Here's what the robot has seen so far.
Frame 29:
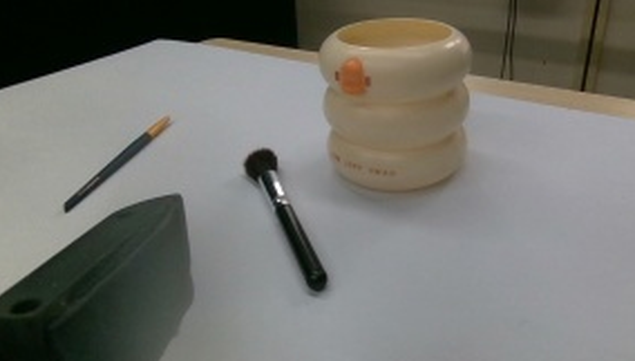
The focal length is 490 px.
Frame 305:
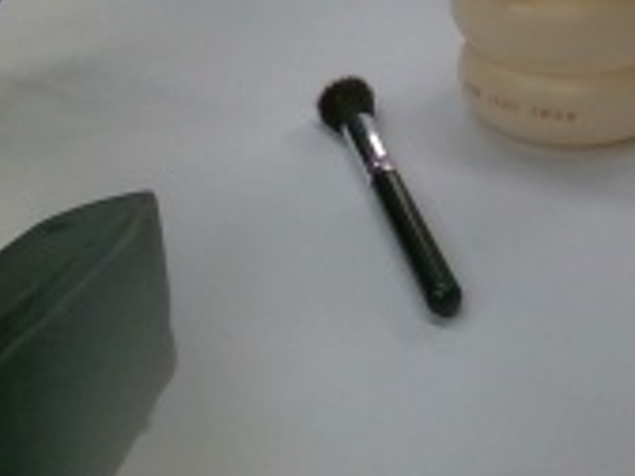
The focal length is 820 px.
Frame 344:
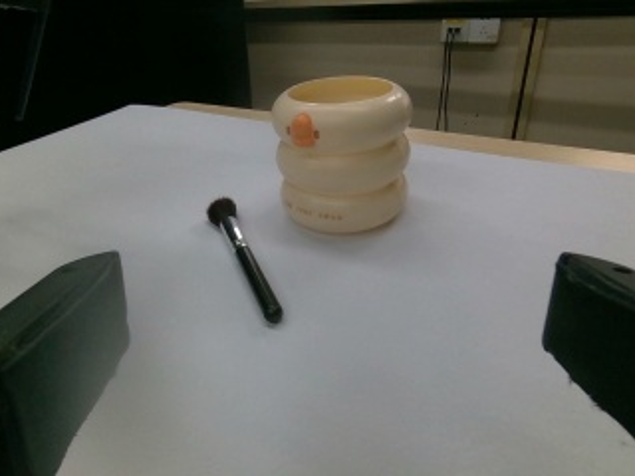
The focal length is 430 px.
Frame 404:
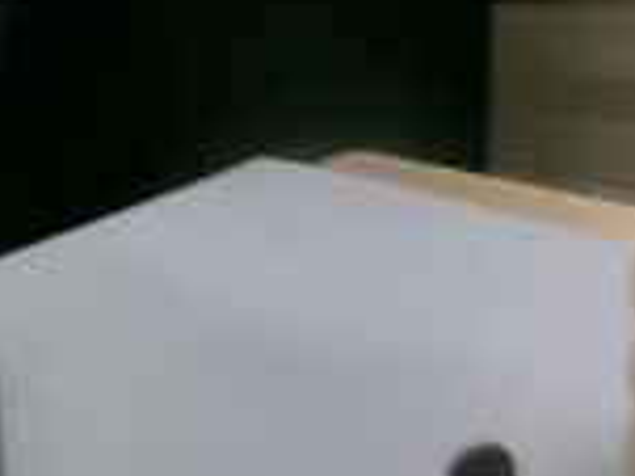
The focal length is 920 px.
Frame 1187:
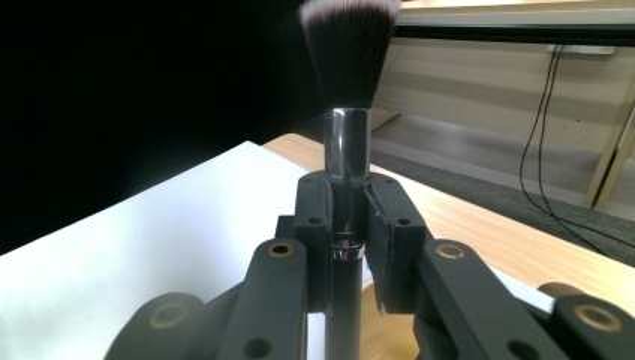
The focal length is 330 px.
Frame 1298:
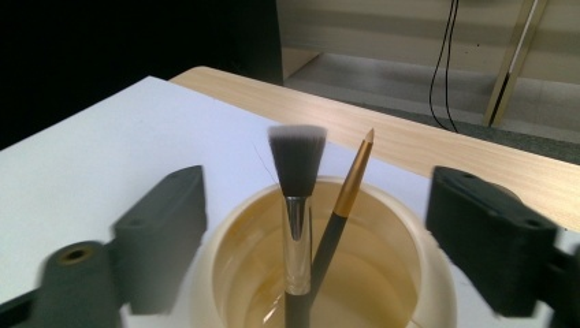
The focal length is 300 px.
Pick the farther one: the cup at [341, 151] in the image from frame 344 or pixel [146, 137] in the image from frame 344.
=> Pixel [146, 137] in the image from frame 344
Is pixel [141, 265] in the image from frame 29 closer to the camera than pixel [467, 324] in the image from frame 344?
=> Yes
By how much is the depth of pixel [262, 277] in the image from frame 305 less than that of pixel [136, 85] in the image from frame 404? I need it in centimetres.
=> 114cm
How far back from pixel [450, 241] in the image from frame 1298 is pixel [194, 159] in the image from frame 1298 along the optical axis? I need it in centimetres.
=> 24cm
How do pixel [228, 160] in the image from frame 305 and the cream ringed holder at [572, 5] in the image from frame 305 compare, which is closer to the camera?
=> The cream ringed holder at [572, 5] in the image from frame 305
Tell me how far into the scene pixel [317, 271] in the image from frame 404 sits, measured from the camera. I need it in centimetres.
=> 54cm
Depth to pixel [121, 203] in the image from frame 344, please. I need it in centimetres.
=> 40cm
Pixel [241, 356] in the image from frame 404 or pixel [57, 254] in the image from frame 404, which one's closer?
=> Pixel [241, 356] in the image from frame 404
